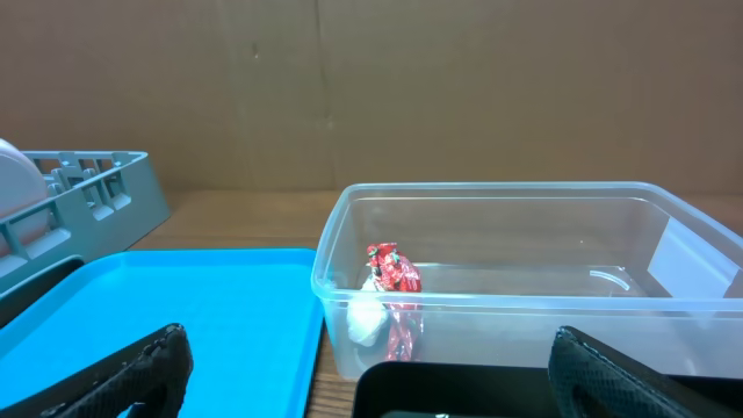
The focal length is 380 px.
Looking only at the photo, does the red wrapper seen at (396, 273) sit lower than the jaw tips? no
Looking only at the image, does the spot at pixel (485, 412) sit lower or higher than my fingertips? lower
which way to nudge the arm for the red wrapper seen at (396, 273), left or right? right
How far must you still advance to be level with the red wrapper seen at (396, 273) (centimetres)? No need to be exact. 23
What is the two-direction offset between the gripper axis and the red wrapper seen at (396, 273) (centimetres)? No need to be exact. 3 to the right, then 14 down
